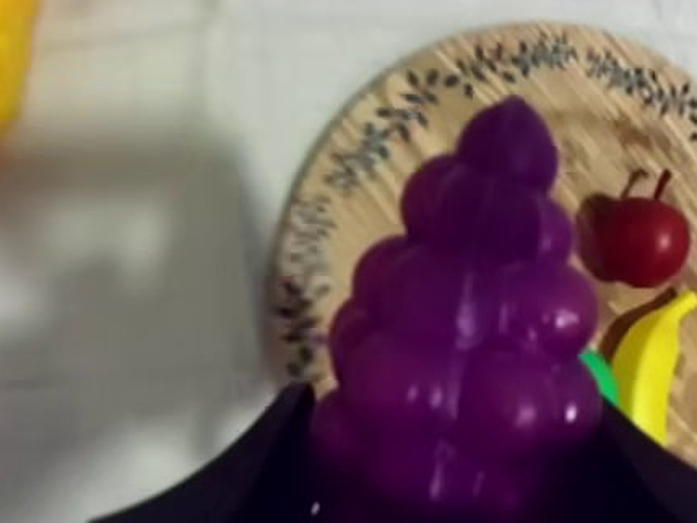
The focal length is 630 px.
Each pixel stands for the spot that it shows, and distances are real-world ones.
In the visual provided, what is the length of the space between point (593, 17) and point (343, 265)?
0.689 ft

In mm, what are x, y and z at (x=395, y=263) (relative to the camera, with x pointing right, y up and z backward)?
(8, 0, -111)

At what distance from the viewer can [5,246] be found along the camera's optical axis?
0.287m

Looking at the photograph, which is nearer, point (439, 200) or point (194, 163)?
point (439, 200)

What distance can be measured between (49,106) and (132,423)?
0.544 feet

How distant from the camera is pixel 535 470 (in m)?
0.100

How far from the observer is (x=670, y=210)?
0.951 feet

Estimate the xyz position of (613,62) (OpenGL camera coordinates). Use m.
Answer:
(0.148, 0.115, -0.323)

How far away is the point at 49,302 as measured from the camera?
29.1cm

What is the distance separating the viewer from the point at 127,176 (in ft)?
0.976

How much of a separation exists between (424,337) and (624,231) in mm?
232

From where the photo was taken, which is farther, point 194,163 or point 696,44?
point 696,44

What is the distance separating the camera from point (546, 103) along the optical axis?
12.62 inches

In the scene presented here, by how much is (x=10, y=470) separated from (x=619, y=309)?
34.7cm

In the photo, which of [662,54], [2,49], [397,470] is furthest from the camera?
[662,54]

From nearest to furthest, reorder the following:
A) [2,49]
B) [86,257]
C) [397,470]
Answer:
[397,470]
[2,49]
[86,257]

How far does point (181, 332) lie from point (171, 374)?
0.071 ft

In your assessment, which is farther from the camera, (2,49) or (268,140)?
(268,140)

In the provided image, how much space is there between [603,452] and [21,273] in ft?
0.934

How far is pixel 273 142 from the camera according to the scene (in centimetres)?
30.8

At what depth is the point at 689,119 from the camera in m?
0.331

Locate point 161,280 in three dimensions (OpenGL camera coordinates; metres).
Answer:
(-0.092, -0.009, -0.299)

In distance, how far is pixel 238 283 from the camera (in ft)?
0.999
